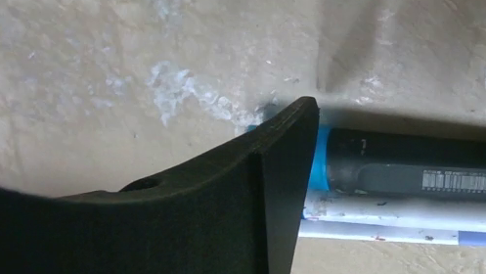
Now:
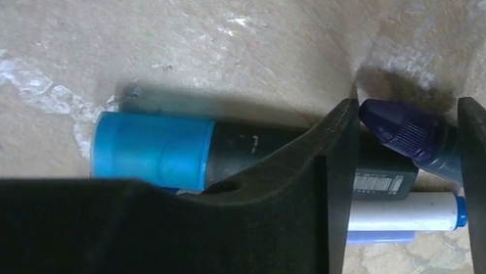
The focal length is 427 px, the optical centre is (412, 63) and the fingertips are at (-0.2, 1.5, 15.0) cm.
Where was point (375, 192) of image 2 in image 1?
out of view
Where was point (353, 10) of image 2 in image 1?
[447, 20]
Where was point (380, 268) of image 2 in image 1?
out of view
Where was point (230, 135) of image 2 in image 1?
[342, 139]
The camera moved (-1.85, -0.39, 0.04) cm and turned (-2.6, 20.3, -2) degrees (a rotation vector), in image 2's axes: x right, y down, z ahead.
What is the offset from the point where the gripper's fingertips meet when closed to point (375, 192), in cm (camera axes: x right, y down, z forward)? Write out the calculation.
In image 1: out of view, so can't triangulate
Estimated depth ~ 15.7 cm
Right of the camera = (x - centre x) * depth / focal length = (375 - 412) * 15.7 / 427 = -1.4 cm
Down from the camera = (y - centre y) * depth / focal length = (192 - 63) * 15.7 / 427 = 4.7 cm
Offset = (right, down, depth) - fingertips = (-1.4, 4.7, 15.7) - (-0.2, 1.5, 15.0) = (-1.2, 3.2, 0.7) cm
Between the fingers? no
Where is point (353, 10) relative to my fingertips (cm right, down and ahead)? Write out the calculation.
In image 1: (447, 20)
Lens distortion: small
Corrected for the turn = (447, 20) rotated by (2.6, -20.3, 2) degrees = (294, -3)
Shift in x = 294 - 353 = -59 px
Pixels from centre = 294 - 412 = -118 px
Depth = (focal length * move right - pixels from centre * move ahead) / shift = (427 * (-1.85) - (-118) * 0.04) / (-59) = (-789.95 - (-4.72)) / (-59) = -785.23 / (-59) = 13.3 cm
Right of the camera = (x - centre x) * depth / focal length = (353 - 412) * 13.3 / 427 = -1.8 cm
Down from the camera = (y - centre y) * depth / focal length = (10 - 63) * 13.3 / 427 = -1.7 cm
Offset = (right, down, depth) - fingertips = (-1.8, -1.7, 13.3) - (-0.2, 1.5, 15.0) = (-1.6, -3.2, -1.7) cm
Between the fingers? no
